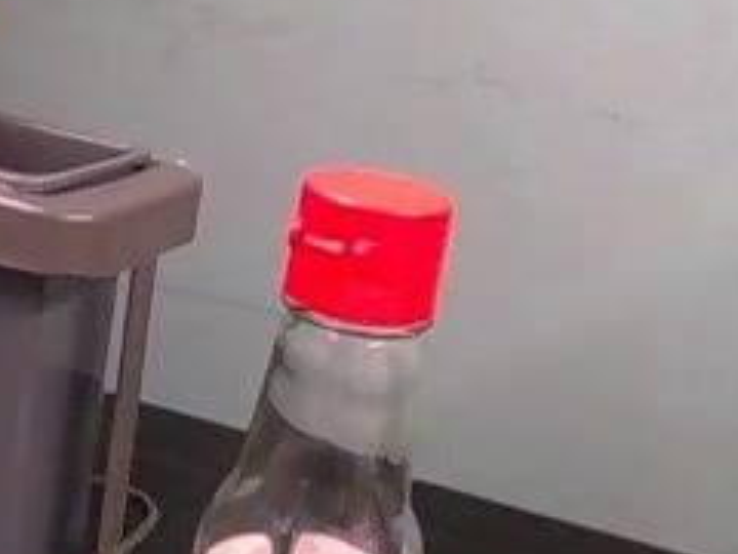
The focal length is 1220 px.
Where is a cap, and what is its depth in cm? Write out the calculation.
Location: (370, 229)
Endpoints: (290, 233), (444, 262)
Span in the image = √((444 - 290)² + (262 - 233)²) = 157 px
Real span ≈ 2.8 cm
Depth = focal length × real span / span in the image = 1220 × 2.8 / 157 = 21.8 cm
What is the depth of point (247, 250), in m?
0.825
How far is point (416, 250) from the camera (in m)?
0.212
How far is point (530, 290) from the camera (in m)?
0.775
